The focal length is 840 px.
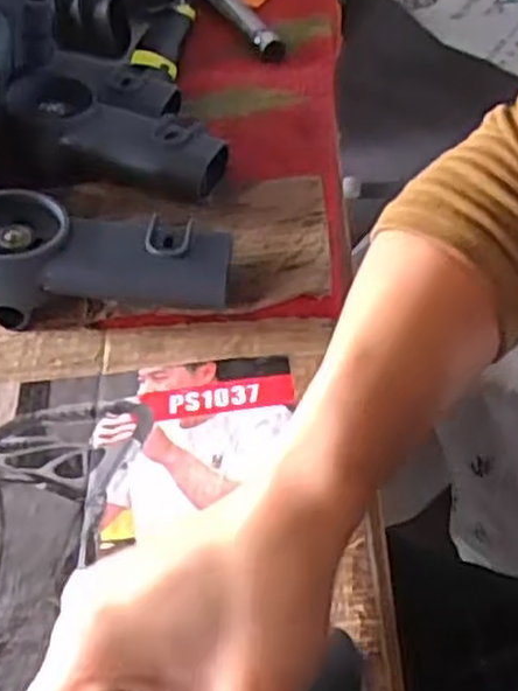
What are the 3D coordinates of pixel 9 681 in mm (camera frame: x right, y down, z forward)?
(-112, 151, 380)

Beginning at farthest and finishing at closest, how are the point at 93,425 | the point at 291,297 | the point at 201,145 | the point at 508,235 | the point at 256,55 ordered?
1. the point at 256,55
2. the point at 201,145
3. the point at 291,297
4. the point at 93,425
5. the point at 508,235

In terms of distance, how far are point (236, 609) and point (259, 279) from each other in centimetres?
33.3

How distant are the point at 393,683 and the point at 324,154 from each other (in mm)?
415

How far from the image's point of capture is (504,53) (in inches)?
41.64

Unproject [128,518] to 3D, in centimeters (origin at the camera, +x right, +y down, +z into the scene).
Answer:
(-6.6, 8.9, 42.9)

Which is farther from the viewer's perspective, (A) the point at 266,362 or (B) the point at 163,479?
(A) the point at 266,362

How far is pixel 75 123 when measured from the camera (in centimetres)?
60.3

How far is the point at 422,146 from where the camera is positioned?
1935 millimetres

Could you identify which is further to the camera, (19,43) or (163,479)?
(19,43)

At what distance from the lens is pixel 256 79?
2.379 feet

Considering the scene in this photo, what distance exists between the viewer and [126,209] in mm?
623

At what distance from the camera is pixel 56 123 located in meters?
0.604

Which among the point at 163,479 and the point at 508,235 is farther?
the point at 163,479

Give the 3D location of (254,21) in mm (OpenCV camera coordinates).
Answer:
(-3, -289, 763)

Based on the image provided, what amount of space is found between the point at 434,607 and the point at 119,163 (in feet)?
1.222

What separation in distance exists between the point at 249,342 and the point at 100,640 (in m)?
0.293

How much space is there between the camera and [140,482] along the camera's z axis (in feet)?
1.453

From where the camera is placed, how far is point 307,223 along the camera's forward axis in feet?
1.894

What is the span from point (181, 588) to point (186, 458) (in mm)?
217

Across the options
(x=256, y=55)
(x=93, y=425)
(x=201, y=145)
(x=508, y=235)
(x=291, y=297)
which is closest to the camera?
(x=508, y=235)

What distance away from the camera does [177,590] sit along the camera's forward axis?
0.234 m

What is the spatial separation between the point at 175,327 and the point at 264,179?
0.525ft
